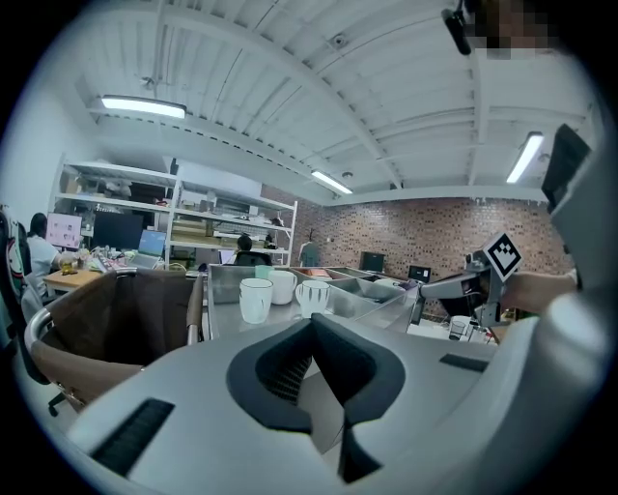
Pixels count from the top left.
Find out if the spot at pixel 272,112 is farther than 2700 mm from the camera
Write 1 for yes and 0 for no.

0

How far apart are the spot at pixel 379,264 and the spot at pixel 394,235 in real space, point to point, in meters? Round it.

0.79 m

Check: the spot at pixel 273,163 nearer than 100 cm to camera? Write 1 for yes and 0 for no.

0

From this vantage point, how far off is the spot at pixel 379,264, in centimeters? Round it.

281 cm

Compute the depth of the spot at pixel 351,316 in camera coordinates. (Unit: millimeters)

359 mm

